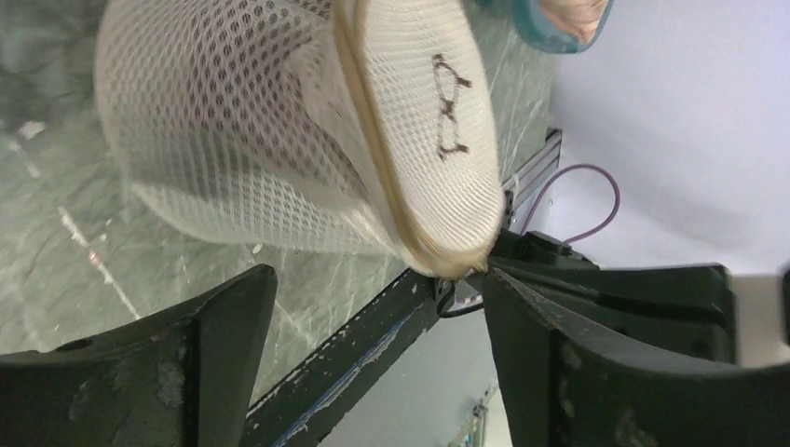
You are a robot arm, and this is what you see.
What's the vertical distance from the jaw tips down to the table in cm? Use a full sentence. The tool tip's height over the table is 15.0 centimetres.
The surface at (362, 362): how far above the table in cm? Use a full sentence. Relative to the table, the height of the surface at (362, 362) is 0.0 centimetres.
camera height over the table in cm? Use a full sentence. The camera is 23.6 centimetres above the table.
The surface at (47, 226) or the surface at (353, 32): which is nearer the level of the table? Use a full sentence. The one that's lower is the surface at (47, 226).
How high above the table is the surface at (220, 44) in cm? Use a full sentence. The surface at (220, 44) is 9.5 centimetres above the table.
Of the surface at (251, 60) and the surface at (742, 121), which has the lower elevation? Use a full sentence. Of the surface at (251, 60) and the surface at (742, 121), the surface at (251, 60) is lower.
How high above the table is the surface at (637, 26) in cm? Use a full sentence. Measured up from the table, the surface at (637, 26) is at 8.8 centimetres.
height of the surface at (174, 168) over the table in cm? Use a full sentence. Measured up from the table, the surface at (174, 168) is at 7.3 centimetres.
